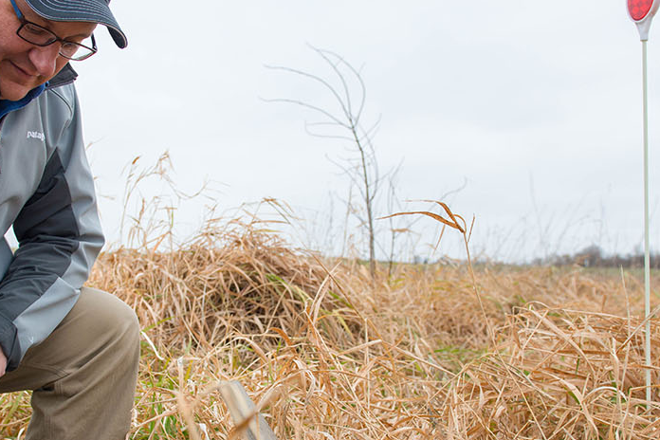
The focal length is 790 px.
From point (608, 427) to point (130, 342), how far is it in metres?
1.38

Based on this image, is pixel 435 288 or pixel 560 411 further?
pixel 435 288

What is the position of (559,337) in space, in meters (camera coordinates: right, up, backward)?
(0.76, -0.40, -2.69)

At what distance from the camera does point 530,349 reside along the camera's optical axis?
2952 millimetres

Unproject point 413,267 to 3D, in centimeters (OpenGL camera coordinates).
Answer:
(59, -36, -579)

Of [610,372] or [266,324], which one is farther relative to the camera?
[266,324]

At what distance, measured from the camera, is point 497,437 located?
214 cm

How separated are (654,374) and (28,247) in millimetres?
1992

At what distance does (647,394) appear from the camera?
2326 millimetres

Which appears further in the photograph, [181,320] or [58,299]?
[181,320]

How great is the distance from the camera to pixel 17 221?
226cm

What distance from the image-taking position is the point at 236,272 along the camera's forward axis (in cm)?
434

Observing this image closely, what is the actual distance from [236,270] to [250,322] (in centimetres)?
30

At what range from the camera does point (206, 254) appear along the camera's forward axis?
4404 millimetres

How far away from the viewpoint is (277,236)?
454 cm

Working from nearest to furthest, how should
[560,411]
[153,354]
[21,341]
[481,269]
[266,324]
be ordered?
1. [21,341]
2. [560,411]
3. [153,354]
4. [266,324]
5. [481,269]

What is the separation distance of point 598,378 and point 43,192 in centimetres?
179

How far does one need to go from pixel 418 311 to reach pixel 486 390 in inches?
83.1

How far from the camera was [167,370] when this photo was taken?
306 centimetres

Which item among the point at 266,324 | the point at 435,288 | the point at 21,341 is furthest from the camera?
the point at 435,288

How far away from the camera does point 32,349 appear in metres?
2.10

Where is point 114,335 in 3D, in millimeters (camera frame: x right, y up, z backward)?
(-614, -328, -2188)

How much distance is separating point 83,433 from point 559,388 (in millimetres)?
1401
